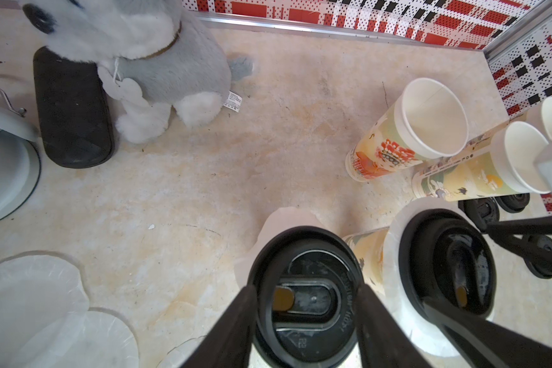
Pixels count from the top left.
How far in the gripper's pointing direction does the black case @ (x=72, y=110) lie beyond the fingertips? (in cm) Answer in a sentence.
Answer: The forward distance from the fingertips along the tool axis to the black case @ (x=72, y=110) is 21 cm.
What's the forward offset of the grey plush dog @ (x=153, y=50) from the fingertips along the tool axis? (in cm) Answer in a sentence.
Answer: Ignoring sideways offset, the grey plush dog @ (x=153, y=50) is ahead of the fingertips along the gripper's axis by 17 cm.
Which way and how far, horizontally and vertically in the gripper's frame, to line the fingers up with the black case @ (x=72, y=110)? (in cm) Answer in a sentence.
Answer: The gripper should go 28 cm to the left and 3 cm up.
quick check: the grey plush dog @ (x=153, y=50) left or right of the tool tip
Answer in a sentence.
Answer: The grey plush dog @ (x=153, y=50) is positioned to the gripper's left.
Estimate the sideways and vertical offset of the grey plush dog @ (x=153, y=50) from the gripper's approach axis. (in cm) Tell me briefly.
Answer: You'd move 14 cm to the left and 9 cm up.
